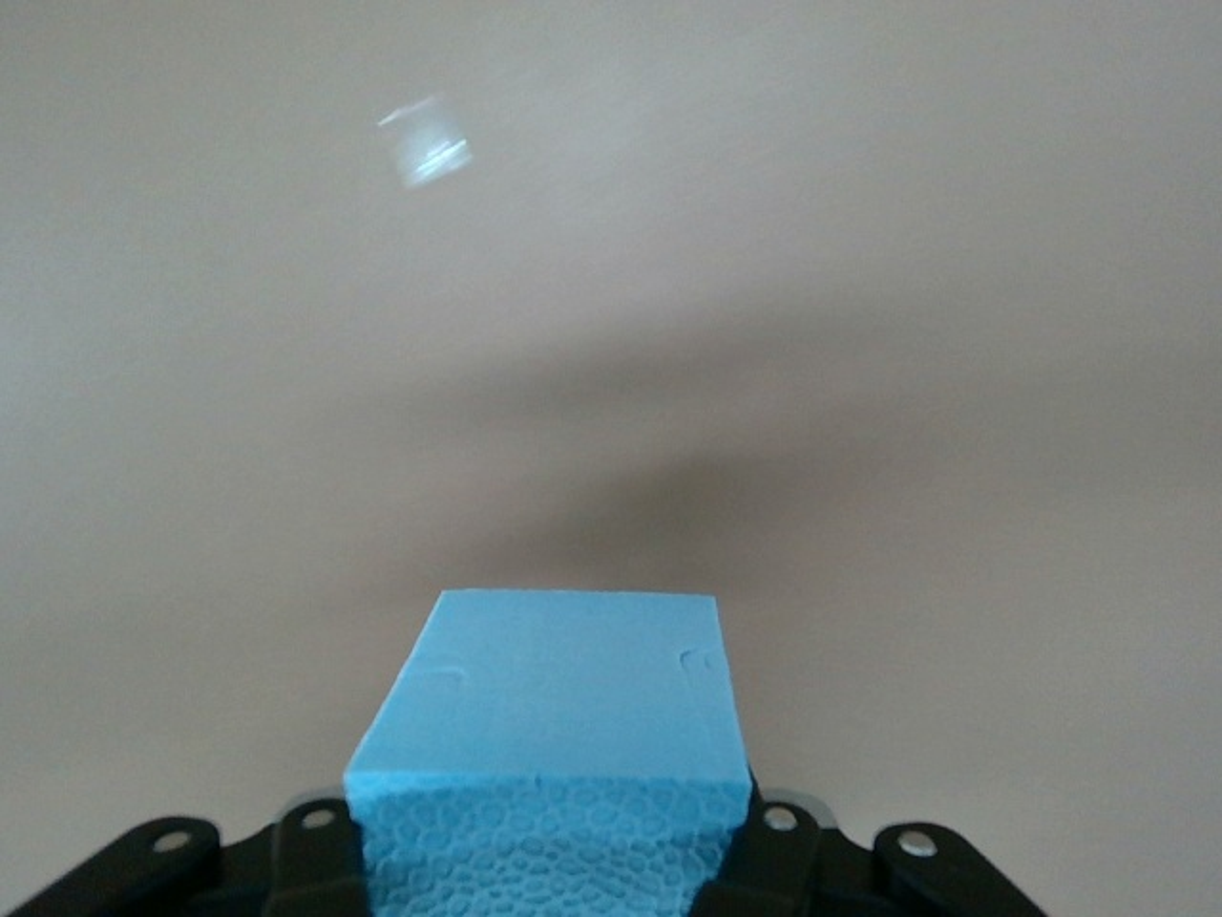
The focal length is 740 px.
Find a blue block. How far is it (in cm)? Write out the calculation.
Position in the image: (548, 765)
Endpoints: (356, 753), (743, 753)
Size in the image = 743 − 356 = 387 px
Actual size ≈ 6.2 cm
Distance = focal length × actual size ÷ size in the image = 740 × 6.2 ÷ 387 = 11.9 cm
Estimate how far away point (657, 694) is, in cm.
13.9
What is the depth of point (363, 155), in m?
0.309
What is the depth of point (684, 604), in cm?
17.4
